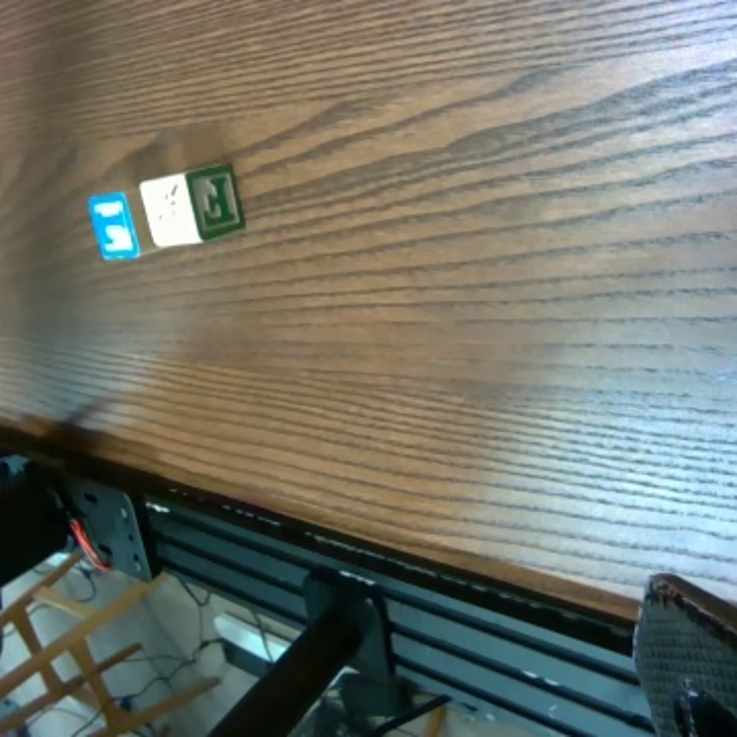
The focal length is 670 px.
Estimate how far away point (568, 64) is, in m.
0.202
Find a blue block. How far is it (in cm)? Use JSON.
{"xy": [107, 205], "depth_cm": 31.3}
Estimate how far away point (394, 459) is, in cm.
30.1
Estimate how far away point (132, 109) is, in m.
0.323
